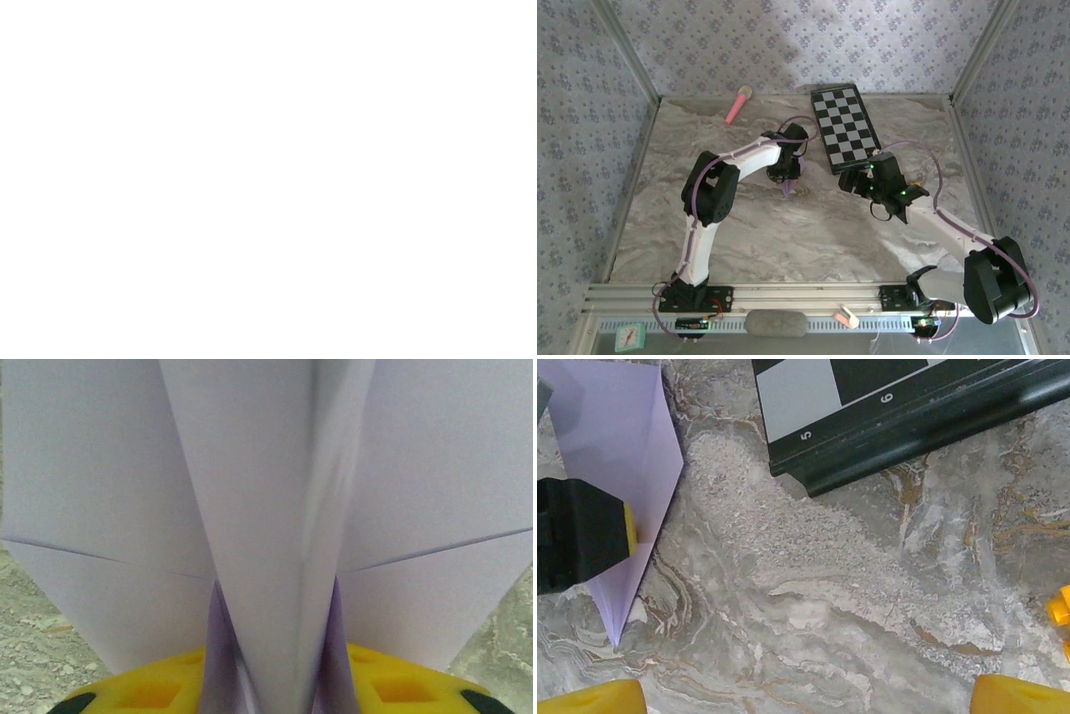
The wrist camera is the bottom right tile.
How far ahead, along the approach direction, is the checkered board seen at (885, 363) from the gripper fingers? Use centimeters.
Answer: 12.0 centimeters
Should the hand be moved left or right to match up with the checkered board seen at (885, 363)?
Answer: right
